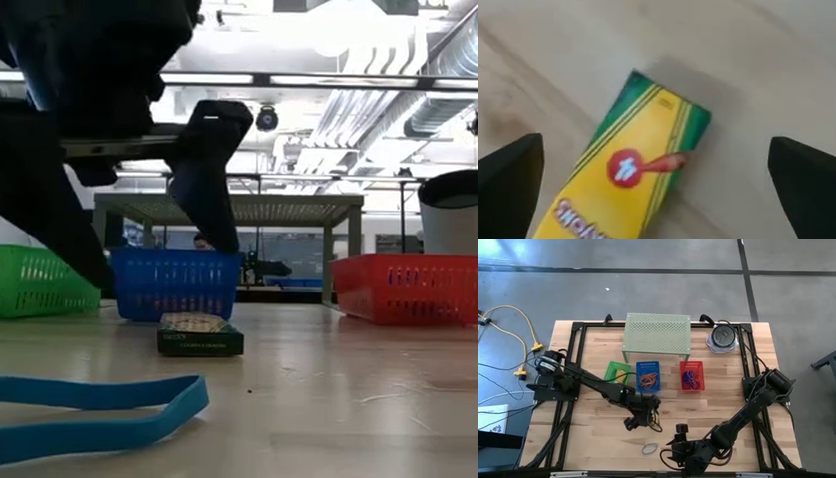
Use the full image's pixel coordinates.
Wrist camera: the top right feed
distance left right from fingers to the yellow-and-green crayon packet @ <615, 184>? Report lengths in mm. Seen from the wrist camera, the yellow-and-green crayon packet @ <615, 184> is offset from the fingertips by 14 mm to the left.
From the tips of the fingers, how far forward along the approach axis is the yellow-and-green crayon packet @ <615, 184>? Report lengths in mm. The axial distance from the jaws to the yellow-and-green crayon packet @ <615, 184> is 20 mm.
